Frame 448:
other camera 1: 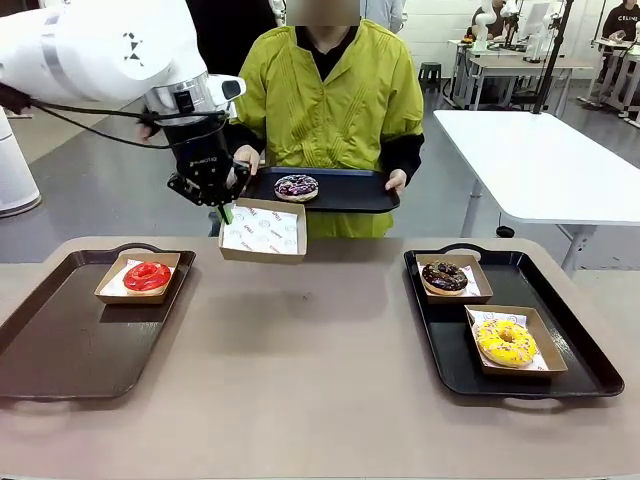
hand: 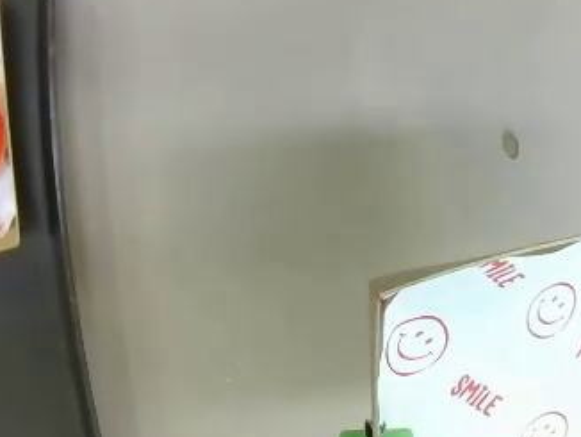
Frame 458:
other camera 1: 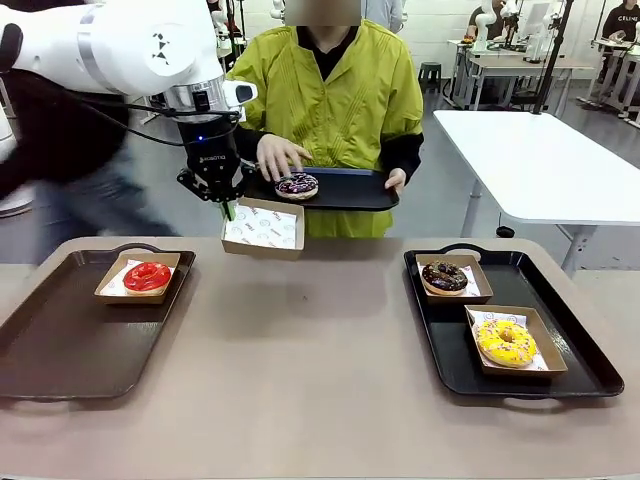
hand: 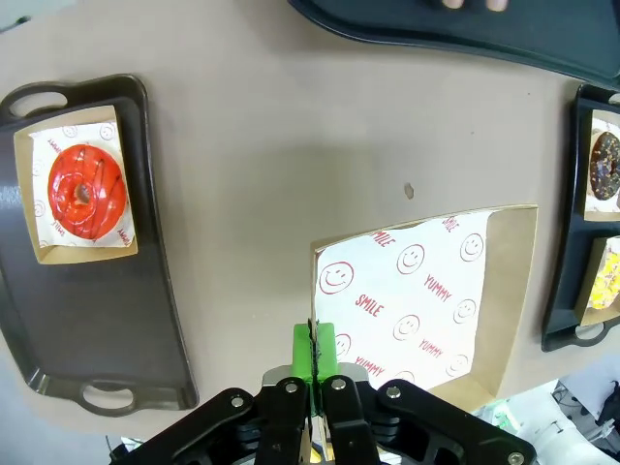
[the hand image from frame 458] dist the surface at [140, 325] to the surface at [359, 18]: 411 millimetres.
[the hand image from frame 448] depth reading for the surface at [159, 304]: 370 millimetres.
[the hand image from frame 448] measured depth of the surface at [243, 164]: 359 millimetres.
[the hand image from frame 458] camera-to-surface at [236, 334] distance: 390 millimetres.
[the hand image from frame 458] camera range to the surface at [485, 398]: 203 millimetres.
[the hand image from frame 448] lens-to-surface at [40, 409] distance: 373 millimetres.
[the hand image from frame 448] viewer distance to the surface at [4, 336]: 364 millimetres.
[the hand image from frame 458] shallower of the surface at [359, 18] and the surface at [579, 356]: The surface at [359, 18].
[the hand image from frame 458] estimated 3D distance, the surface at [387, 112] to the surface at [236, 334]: 293 millimetres.
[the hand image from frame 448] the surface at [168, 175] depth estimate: 358 millimetres.
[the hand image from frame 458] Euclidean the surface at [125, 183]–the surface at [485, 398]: 346 millimetres.
